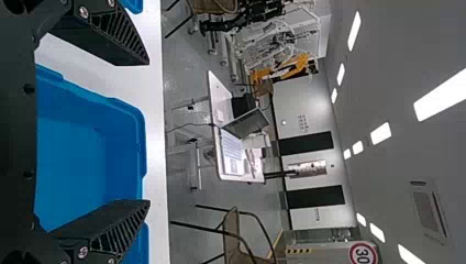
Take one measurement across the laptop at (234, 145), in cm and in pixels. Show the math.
Physical size ~ 34.0 cm
Edge pixels: (224, 169), (251, 110)
Size in pixels = sqrt((251 - 224)**2 + (169 - 110)**2) = 65 px
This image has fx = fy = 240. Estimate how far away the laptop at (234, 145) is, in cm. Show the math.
Distance from the camera = focal length * physical size / size in pixels = 240 * 34.0 / 65 = 125.5 cm
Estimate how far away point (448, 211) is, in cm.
300.0
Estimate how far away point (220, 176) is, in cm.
116.1
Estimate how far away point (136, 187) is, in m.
0.408
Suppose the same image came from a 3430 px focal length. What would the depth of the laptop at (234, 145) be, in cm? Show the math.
Distance from the camera = focal length * physical size / size in pixels = 3430 * 34.0 / 65 = 1794.2 cm
